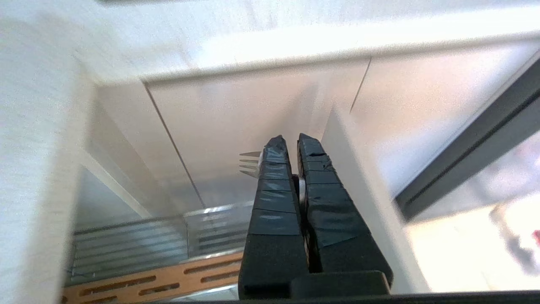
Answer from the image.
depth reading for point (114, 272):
45 centimetres
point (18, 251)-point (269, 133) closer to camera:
point (18, 251)
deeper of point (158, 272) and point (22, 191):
point (158, 272)
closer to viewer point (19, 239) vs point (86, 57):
point (19, 239)
